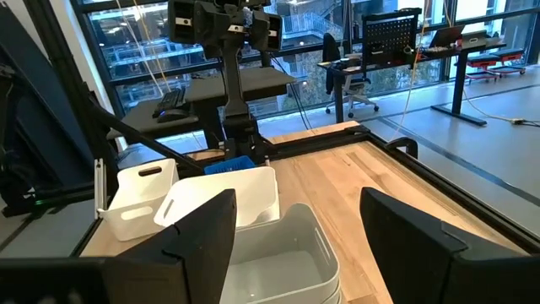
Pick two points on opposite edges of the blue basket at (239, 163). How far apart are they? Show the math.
Real size ~ 11.9 cm
Edges: (204, 168), (252, 161)
Size in the image = sqrt((252 - 204)**2 + (168 - 161)**2) = 49 px
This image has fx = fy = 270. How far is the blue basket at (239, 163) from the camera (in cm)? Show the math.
Distance = focal length * real size / size in the image = 270 * 11.9 / 49 = 65.6 cm
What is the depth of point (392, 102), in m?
3.824
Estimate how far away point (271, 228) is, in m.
0.384
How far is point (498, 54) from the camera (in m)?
4.116
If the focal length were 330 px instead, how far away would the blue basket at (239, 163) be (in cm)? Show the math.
Distance = focal length * real size / size in the image = 330 * 11.9 / 49 = 80.1 cm
